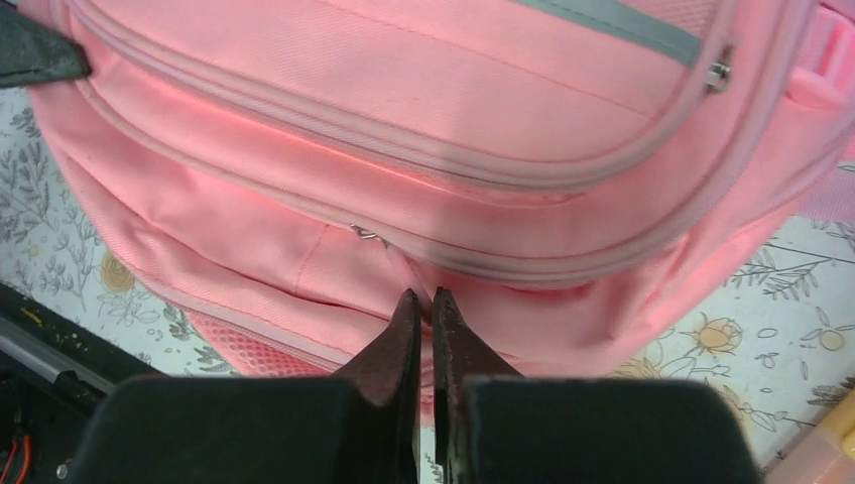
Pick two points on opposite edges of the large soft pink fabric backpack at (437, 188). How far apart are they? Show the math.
True span ≈ 26.3 cm
Endpoints: (73, 188), (811, 188)
Span in pixels = 811 − 73 = 738 px
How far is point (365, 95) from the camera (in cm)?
14.0
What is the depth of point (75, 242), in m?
0.347
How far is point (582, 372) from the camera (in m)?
0.147
